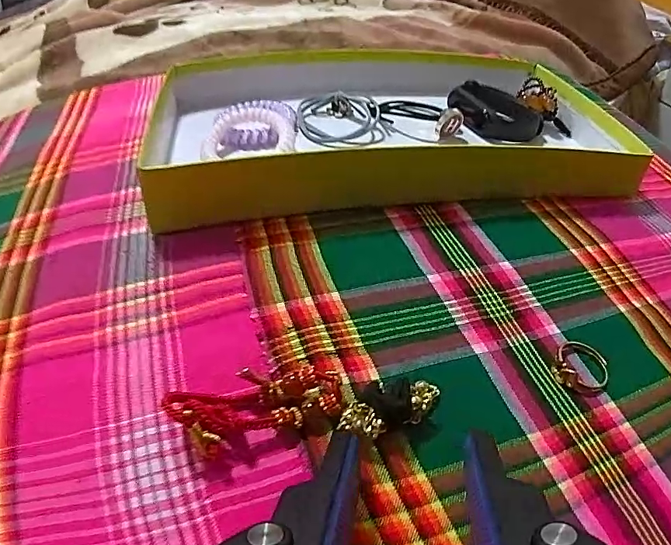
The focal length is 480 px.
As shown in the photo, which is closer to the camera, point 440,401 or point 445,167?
point 440,401

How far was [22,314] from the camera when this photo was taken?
0.172 m

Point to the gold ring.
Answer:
(581, 366)

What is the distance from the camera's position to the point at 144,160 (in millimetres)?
201

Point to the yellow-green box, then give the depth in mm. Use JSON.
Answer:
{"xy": [390, 182], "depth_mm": 217}

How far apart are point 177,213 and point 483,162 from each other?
5.63 inches

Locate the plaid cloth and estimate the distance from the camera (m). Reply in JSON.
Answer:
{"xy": [72, 321], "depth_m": 0.170}

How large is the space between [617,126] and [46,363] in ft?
1.114

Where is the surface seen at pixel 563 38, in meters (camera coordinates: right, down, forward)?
(0.379, -0.427, 0.700)

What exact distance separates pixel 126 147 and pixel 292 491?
0.253m

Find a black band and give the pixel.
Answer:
(495, 110)

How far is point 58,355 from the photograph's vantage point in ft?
0.516

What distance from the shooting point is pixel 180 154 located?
26.3cm

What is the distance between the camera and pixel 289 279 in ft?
0.619

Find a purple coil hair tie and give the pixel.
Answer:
(251, 131)

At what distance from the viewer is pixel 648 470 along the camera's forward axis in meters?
0.125

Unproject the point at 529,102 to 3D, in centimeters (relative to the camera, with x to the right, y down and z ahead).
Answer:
(13.1, -12.3, 30.1)

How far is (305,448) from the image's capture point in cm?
13.6

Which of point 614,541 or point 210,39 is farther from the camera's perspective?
point 210,39

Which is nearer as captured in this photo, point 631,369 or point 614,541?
point 614,541

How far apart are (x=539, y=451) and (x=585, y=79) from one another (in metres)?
0.748

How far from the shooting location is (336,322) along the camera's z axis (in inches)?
6.78

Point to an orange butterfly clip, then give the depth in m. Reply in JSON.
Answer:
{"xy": [537, 95], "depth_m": 0.311}
